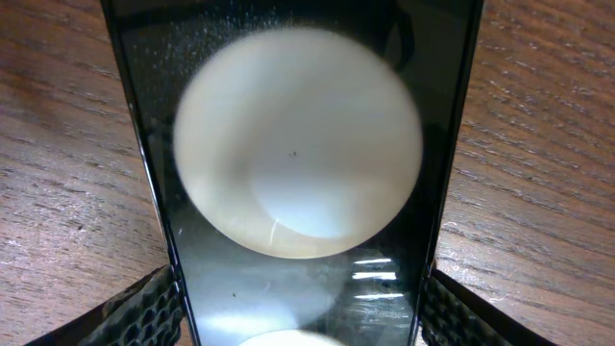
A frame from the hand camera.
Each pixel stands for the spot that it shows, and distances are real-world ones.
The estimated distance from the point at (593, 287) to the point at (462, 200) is 6 cm.
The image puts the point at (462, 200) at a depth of 8 cm.
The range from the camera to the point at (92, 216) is 9 cm.
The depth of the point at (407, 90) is 7 cm.
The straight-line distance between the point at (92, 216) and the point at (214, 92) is 5 cm.
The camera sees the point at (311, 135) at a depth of 7 cm.
